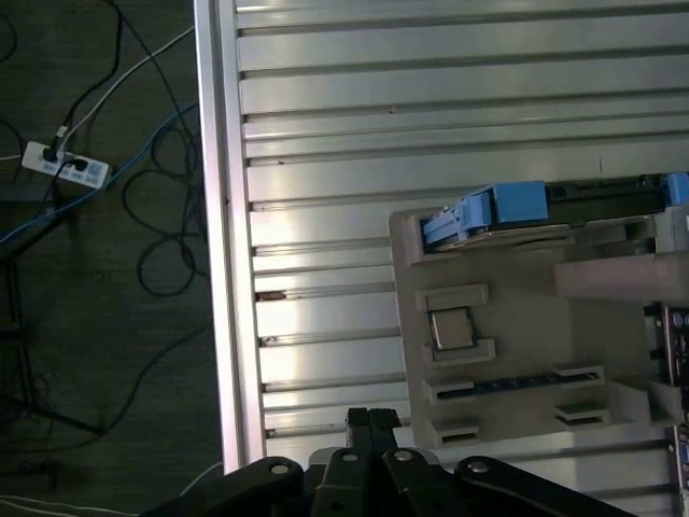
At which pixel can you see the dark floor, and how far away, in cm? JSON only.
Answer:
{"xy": [97, 323], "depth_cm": 119.8}

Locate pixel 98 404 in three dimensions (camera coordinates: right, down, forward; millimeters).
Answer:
(-690, 394, 1192)

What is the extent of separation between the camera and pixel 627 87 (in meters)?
0.390

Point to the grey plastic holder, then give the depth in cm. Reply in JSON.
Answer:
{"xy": [522, 334], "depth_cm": 37.1}

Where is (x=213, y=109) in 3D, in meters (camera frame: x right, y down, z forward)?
(-0.115, -0.139, 0.379)

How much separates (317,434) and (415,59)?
0.348m

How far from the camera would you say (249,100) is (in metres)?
0.383

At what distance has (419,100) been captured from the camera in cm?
38.6

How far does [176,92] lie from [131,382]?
2.768 feet

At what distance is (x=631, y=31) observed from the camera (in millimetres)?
392

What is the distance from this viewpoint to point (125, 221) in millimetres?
1210

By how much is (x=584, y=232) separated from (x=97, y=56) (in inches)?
54.91

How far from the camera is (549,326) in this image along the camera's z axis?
37.2cm

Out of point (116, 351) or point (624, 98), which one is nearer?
point (624, 98)

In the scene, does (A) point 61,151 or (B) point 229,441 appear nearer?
(B) point 229,441

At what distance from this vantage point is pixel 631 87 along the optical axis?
0.390 metres

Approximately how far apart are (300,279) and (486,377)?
7.17 inches

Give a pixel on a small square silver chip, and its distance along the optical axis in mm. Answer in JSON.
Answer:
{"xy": [450, 327], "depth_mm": 361}

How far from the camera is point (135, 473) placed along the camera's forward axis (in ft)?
3.904
